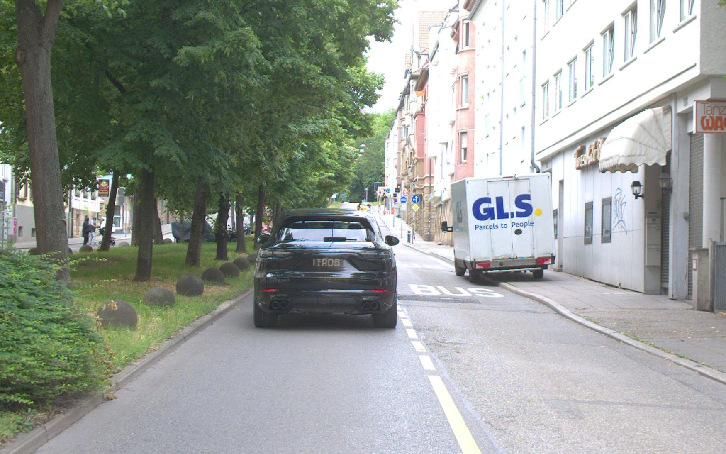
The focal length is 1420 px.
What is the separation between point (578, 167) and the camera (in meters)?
41.6

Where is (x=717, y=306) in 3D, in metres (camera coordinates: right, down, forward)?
(6.38, 1.42, 25.49)

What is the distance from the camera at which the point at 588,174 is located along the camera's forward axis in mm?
38394

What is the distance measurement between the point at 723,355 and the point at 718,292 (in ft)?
26.5

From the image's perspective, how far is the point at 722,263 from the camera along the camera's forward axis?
25493 mm

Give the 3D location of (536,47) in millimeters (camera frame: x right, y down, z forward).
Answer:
(6660, -6850, 54607)

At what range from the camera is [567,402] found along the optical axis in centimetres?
1235

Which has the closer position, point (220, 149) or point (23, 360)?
point (23, 360)

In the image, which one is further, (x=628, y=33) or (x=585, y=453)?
(x=628, y=33)

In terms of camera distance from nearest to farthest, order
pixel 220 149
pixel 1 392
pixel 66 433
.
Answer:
pixel 1 392
pixel 66 433
pixel 220 149

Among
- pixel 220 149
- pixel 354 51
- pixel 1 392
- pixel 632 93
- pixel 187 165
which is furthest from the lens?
pixel 632 93

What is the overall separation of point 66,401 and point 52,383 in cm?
35

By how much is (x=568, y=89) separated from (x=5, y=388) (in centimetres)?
3620

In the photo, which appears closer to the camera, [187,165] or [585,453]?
[585,453]

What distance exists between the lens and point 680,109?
2815 centimetres

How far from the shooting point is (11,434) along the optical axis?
878 cm

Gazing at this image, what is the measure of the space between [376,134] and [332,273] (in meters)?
38.2

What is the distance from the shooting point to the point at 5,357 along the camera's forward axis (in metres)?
9.27

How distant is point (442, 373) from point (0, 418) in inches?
244

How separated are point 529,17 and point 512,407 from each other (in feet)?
155

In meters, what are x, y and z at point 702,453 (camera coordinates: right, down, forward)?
(2.32, 1.54, 9.71)

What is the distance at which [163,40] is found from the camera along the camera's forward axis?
81.4ft

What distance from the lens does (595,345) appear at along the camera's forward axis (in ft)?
65.6
